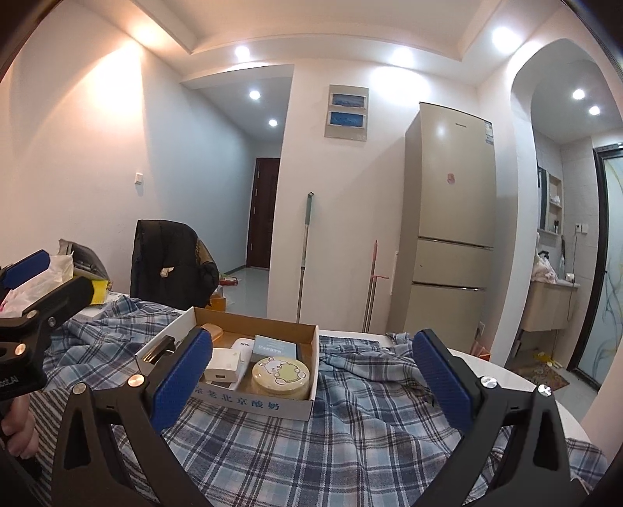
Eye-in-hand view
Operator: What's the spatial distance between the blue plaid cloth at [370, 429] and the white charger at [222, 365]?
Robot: Approx. 20 centimeters
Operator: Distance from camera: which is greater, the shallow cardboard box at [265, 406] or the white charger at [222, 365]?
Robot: The white charger
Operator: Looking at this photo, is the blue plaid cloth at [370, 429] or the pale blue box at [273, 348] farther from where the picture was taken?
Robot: The pale blue box
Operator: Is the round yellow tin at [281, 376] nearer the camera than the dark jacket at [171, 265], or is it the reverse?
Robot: The round yellow tin
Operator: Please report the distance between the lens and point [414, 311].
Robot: Approx. 125 centimeters
